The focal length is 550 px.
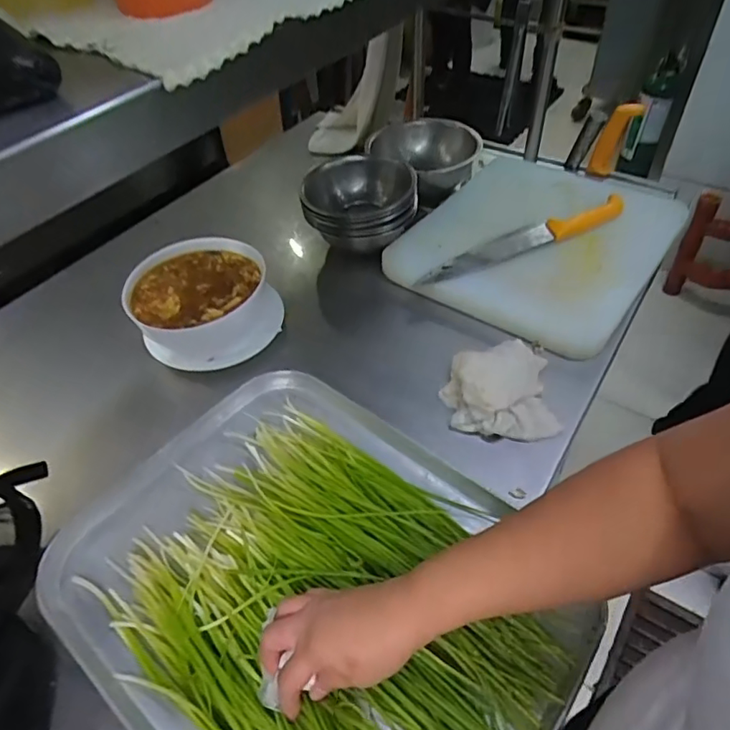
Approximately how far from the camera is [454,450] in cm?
60.8

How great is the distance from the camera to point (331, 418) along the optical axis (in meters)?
0.648

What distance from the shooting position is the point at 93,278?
0.902 m

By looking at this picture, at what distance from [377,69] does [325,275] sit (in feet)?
1.105

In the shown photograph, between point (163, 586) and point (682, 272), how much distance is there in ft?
6.792

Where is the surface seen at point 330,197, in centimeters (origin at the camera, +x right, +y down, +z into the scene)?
(-5.3, -25.6, 84.3)

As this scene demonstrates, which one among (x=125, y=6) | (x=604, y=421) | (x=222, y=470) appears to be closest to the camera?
(x=125, y=6)

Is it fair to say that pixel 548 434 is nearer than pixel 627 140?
Yes

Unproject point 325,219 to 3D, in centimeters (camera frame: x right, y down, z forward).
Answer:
(-5.7, -21.0, 79.3)

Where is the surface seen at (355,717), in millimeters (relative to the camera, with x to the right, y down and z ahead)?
(-8, 282, 441)

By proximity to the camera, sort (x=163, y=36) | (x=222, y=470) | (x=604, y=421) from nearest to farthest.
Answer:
1. (x=163, y=36)
2. (x=222, y=470)
3. (x=604, y=421)

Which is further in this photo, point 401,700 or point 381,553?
point 381,553

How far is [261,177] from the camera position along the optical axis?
1.127m

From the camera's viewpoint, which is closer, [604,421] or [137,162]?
[137,162]

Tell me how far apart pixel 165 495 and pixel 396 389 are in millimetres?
285

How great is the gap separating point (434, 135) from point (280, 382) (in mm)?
559

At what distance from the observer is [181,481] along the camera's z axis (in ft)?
1.966

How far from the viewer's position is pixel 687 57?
1.799 m

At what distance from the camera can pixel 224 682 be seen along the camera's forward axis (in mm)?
450

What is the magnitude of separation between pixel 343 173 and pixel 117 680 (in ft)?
2.282

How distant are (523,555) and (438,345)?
388mm

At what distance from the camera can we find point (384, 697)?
446mm

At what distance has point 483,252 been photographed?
2.716 ft
